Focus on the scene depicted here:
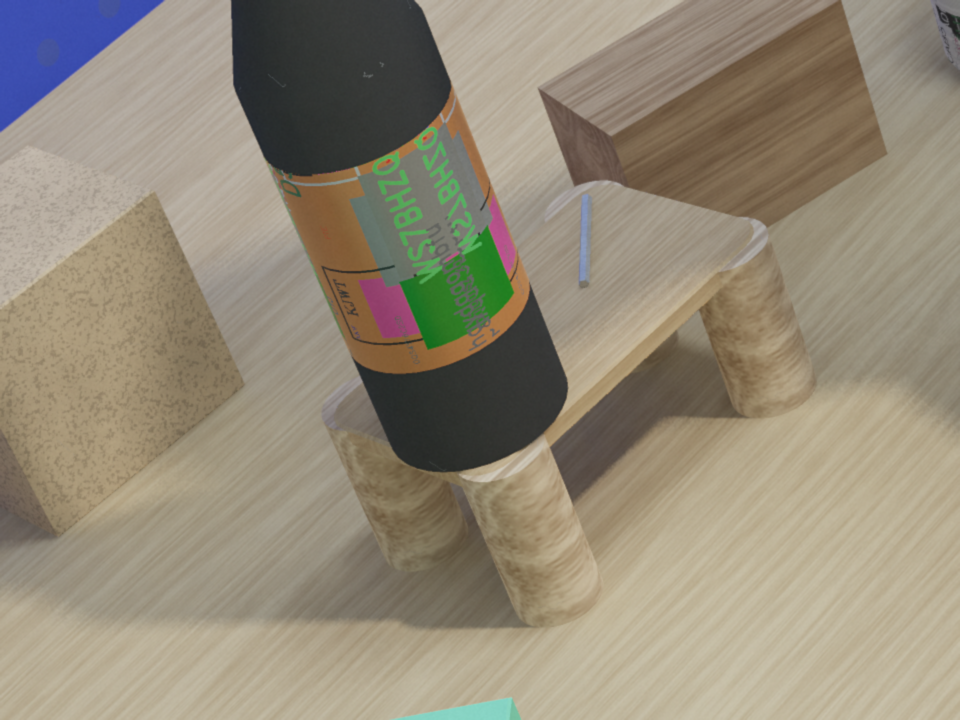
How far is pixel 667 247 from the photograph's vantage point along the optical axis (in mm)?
1020

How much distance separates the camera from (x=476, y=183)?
36.24 inches

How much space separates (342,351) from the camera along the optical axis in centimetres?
115.1

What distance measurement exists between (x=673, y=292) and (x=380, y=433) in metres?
0.105

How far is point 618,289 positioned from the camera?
1010mm

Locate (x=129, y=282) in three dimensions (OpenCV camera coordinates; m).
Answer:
(-0.125, -0.028, 1.107)

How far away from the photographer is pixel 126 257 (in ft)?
3.619

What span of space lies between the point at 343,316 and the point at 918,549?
19.2 centimetres

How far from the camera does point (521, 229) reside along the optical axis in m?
1.178

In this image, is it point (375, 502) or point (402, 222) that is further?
point (375, 502)

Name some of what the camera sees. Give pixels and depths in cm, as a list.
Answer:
- block (722, 107): 109.4 cm

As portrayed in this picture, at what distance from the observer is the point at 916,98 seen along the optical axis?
1161 mm

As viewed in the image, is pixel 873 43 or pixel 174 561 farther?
pixel 873 43

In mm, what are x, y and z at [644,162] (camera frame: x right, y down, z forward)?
(58, -69, 1088)

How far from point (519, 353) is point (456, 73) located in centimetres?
36.5

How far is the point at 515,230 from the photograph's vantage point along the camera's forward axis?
117.9 centimetres

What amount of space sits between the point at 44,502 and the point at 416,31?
0.961 feet

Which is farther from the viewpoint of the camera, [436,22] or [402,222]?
[436,22]
